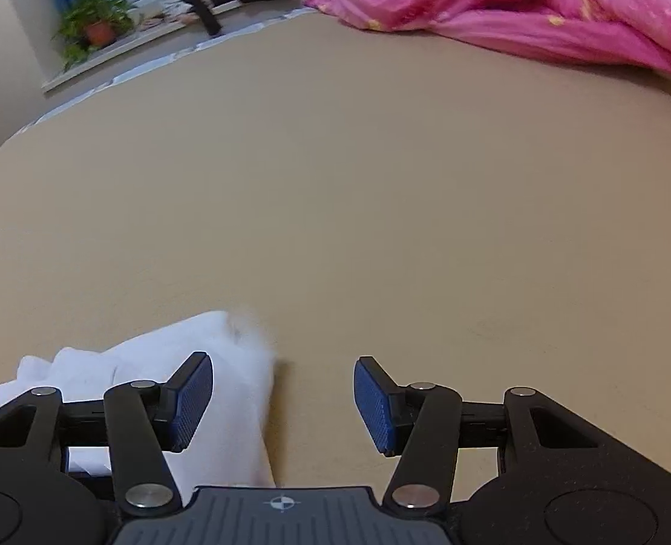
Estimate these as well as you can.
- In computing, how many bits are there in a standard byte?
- Eight bits
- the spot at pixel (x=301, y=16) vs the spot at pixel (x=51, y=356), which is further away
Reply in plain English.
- The spot at pixel (x=301, y=16) is further.
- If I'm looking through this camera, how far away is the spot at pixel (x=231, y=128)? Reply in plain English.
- 71.0 cm, roughly.
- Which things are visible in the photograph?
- A black gripper, a white cloth, a broad tan surface, pink fabric and a green potted plant are visible.
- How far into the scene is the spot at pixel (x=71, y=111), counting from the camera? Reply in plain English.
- 123.5 cm from the camera.
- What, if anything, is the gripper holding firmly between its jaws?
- The gripper's jaws are open and are not gripping anything.
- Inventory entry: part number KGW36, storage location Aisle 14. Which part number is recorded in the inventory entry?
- KGW36
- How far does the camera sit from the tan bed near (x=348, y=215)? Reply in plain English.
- Somewhere near 45.9 cm.
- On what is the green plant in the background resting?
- The plant is resting on a pale ledge that resembles a windowsill.
